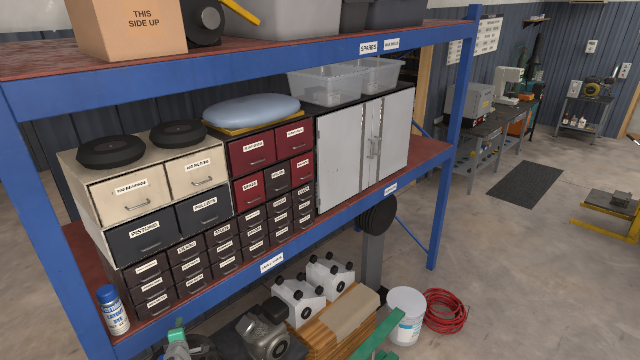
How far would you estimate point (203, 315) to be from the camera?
3.010 metres

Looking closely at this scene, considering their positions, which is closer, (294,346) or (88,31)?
(88,31)

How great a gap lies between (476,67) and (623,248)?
308.4 cm

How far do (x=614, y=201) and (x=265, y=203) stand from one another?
437.1 centimetres

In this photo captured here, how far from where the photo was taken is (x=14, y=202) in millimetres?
923

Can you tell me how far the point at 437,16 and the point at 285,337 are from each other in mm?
3906

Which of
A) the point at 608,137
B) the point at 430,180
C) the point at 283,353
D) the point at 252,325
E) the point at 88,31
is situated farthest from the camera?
the point at 608,137

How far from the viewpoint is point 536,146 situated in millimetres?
6430

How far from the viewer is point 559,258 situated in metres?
3.699

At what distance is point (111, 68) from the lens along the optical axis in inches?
38.83

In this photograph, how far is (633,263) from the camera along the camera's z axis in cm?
361.6

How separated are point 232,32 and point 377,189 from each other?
1.252m

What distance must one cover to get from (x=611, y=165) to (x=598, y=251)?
8.996ft

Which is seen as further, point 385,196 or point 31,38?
point 385,196

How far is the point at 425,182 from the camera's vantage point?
5244mm

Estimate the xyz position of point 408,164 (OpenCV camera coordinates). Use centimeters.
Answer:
(65.1, -11.4, 257.7)

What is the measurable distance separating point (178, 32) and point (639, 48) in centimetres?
796.2

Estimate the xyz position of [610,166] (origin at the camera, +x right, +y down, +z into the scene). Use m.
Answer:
(4.682, -0.218, 5.648)

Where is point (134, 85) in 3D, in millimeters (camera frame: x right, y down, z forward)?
(-550, -280, 1040)

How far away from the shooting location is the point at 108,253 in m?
1.180

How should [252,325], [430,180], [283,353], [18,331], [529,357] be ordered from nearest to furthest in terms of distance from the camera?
[252,325] < [283,353] < [529,357] < [18,331] < [430,180]

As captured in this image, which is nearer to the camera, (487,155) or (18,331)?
(18,331)

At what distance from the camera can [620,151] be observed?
20.268ft
